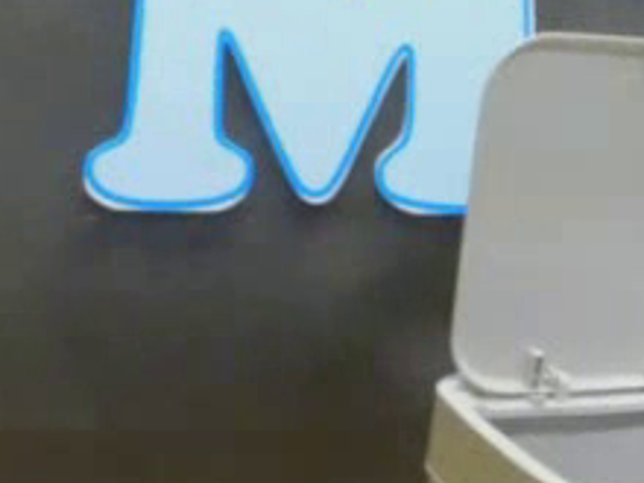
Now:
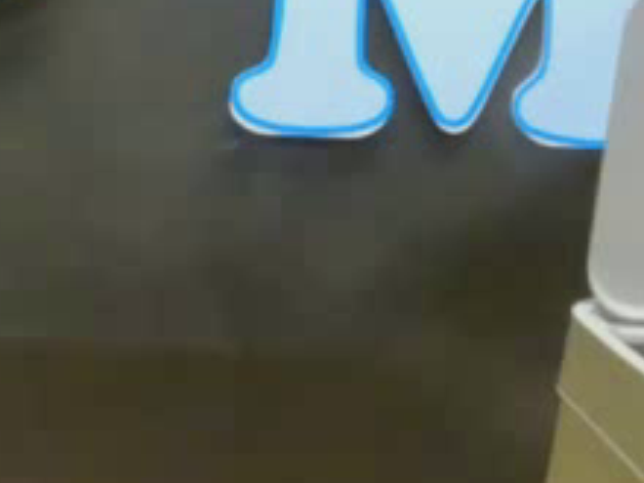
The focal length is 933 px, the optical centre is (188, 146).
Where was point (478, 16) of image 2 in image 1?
[339, 84]
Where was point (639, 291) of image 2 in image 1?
[506, 363]
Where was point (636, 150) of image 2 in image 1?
[499, 217]
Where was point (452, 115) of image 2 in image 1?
[313, 186]
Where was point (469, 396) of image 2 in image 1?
[333, 475]
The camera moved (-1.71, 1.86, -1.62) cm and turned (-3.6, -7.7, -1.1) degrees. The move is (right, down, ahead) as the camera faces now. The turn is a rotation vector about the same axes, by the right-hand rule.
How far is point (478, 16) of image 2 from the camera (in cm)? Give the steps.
Match in image 1: (339, 84)
Lens distortion: too large to triangulate
Estimated depth ≈ 74.1 cm
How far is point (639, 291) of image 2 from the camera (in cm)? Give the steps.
Match in image 1: (506, 363)
Lens distortion: too large to triangulate
Estimated depth ≈ 47.2 cm
